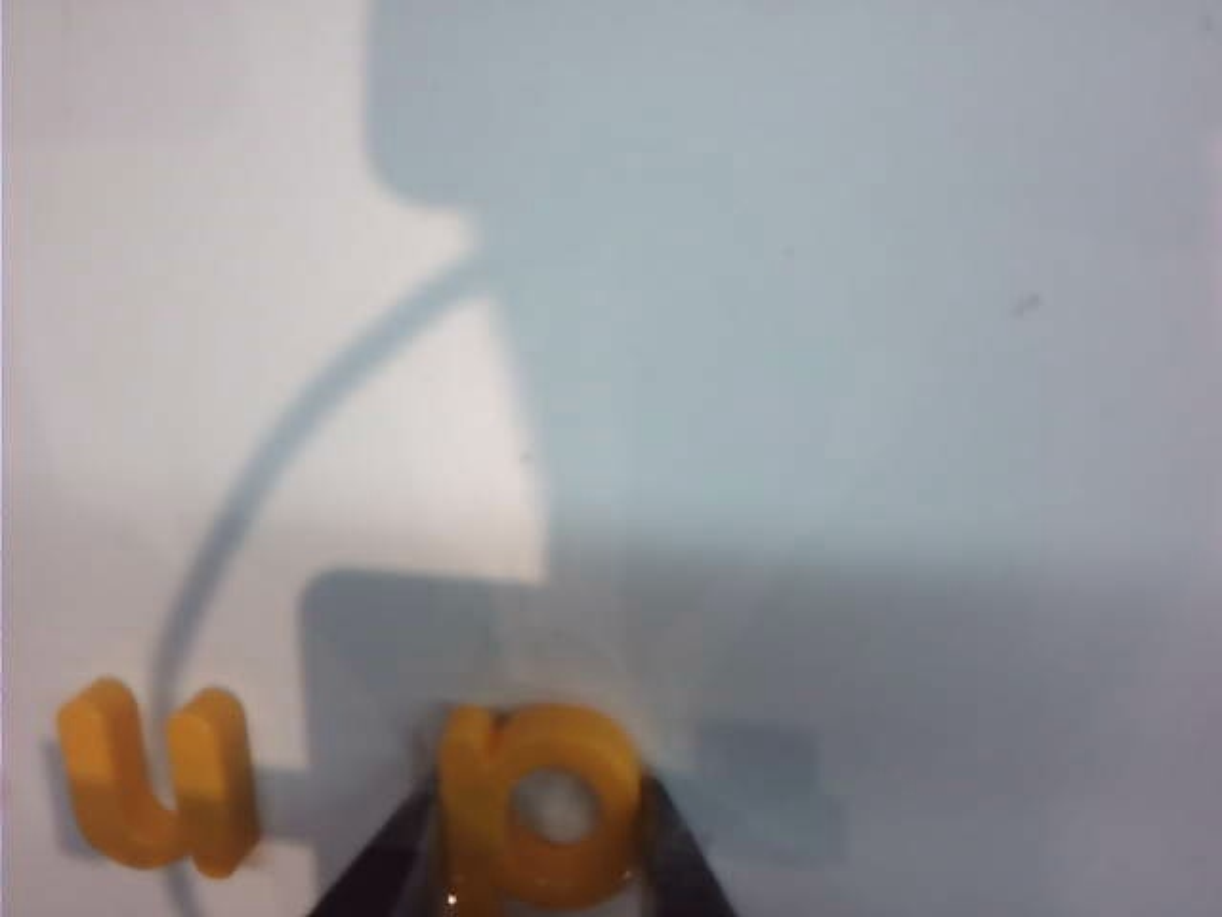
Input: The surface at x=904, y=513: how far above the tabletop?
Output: Roughly 0.0 centimetres.
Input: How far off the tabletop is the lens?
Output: Roughly 8.8 centimetres.
